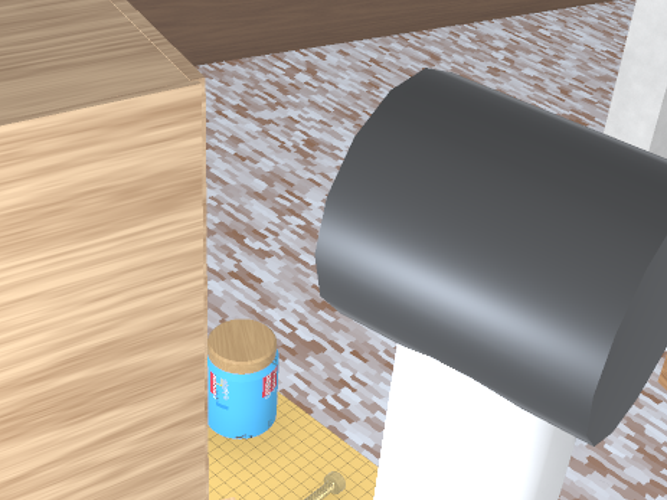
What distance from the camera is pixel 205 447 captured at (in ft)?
2.141

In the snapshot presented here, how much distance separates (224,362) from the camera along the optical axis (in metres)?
0.947

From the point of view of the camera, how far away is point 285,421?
3.363 feet

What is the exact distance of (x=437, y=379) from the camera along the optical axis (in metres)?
0.390

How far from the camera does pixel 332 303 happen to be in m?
0.399

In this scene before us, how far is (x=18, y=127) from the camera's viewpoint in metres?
0.466
